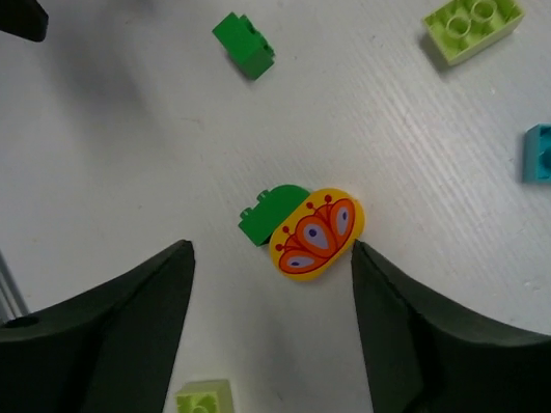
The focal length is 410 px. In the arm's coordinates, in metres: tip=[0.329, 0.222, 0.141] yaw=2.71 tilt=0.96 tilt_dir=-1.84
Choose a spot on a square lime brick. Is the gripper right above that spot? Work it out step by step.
Square lime brick: pixel (204, 406)
Spot straight below the gripper: (317, 241)
Gap right in the image ≈ -0.079 m
Gap up in the image ≈ -0.112 m
Image right, in the arm's axes = (cos(yaw), sin(yaw)) = (cos(2.71), sin(2.71)) = (-0.908, 0.418)
Image up, in the arm's axes = (-sin(yaw), cos(yaw)) = (-0.418, -0.908)
Move = gap right * image right + gap up * image up = -0.079 * (-0.908, 0.418) + (-0.112) * (-0.418, -0.908) = (0.119, 0.069) m
Target = tip + move = (0.329, 0.222) + (0.119, 0.069) = (0.448, 0.291) m
Length of the move = sqrt(0.119^2 + 0.069^2) = 0.138 m
Lined up (within 0.02 m)? 0.138 >= 0.02, so no
